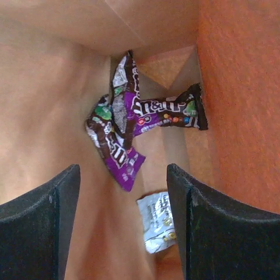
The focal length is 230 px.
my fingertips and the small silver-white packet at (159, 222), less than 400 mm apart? yes
